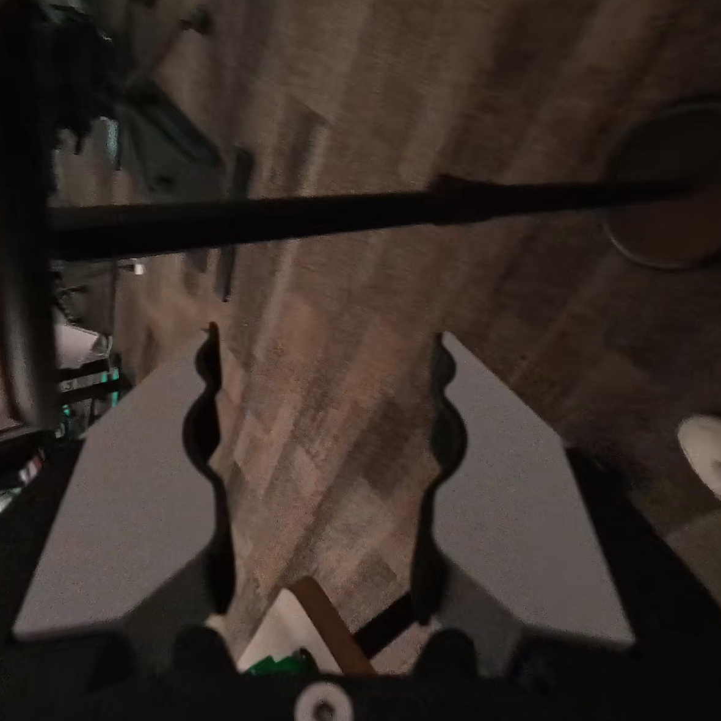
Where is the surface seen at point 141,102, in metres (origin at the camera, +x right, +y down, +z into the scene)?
(-0.827, -0.965, 1.818)

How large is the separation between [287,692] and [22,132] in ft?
0.56

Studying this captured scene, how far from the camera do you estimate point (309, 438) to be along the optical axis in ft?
5.62

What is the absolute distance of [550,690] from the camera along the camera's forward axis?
0.190ft

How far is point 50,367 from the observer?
0.24m

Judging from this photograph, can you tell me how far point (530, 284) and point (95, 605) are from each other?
1.04 metres

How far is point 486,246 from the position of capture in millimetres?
1061

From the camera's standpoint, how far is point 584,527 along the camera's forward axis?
0.08 m

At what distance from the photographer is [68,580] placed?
6.3cm

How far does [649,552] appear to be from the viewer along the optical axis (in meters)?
0.07

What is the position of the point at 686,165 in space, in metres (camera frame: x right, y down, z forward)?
(0.480, -0.288, 0.776)

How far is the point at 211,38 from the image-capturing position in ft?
5.10

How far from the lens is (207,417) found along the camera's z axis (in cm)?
10.0

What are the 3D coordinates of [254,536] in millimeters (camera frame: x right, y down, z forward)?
(-500, 825, 2241)

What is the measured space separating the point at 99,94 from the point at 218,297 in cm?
77.7
